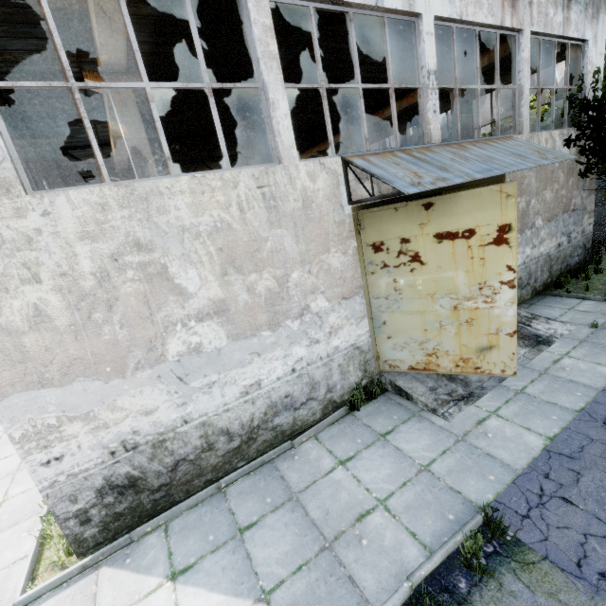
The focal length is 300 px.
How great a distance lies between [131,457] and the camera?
498 centimetres

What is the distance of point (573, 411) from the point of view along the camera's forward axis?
5.65m

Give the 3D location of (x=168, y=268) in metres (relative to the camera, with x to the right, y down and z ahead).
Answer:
(-2.15, -0.55, 4.83)

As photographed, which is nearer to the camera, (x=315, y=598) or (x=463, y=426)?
(x=315, y=598)

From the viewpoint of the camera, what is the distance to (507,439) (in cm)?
535

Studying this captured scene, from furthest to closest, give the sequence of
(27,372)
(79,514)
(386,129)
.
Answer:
(386,129) → (79,514) → (27,372)

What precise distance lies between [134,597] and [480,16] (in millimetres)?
13297

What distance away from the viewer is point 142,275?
466 cm

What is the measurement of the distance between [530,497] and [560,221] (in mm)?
10669

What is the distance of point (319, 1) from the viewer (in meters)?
5.50

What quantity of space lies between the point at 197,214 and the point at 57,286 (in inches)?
86.4

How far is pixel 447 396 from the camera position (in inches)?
260

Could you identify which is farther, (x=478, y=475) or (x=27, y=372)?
(x=478, y=475)

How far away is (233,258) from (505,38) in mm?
16006

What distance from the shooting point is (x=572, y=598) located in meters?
3.26

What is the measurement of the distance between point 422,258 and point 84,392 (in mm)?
6369

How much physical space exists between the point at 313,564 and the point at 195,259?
474 cm

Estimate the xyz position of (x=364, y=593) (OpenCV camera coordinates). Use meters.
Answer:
(0.74, 3.51, 3.67)

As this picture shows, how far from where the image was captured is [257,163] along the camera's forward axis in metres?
29.8

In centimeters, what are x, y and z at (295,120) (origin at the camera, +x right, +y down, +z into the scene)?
(-45, -1144, 1902)

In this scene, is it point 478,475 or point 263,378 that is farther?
point 263,378

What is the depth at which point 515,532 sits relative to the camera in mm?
3691

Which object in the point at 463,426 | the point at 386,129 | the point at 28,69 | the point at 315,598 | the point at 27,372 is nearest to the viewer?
the point at 315,598
